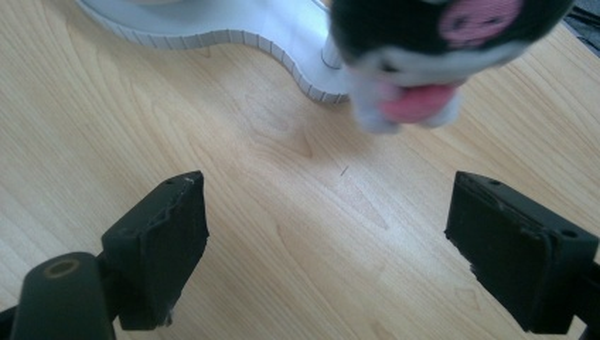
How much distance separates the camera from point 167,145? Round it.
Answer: About 21 cm
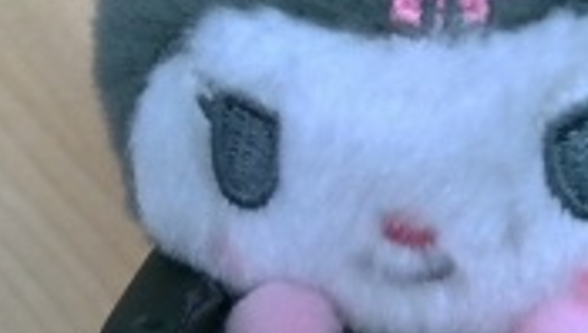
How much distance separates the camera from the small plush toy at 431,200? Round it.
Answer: About 7 cm
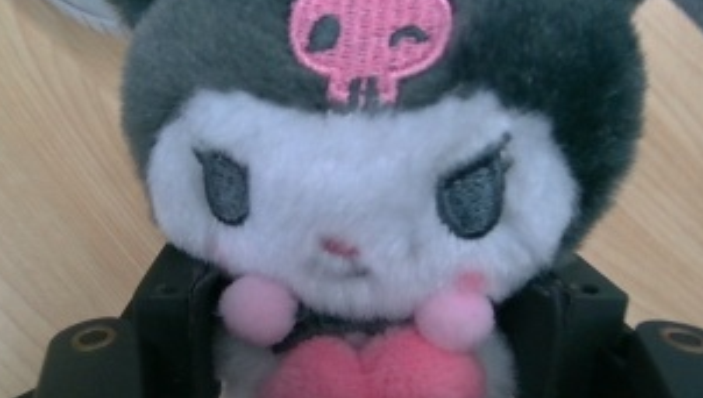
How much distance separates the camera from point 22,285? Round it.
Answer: About 24 cm
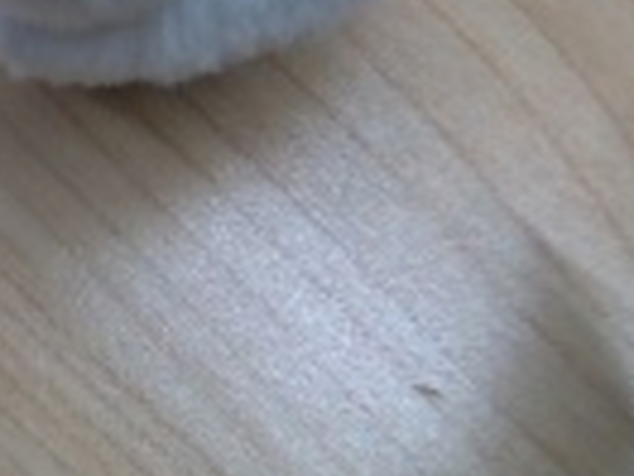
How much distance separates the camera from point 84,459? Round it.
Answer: About 10 cm
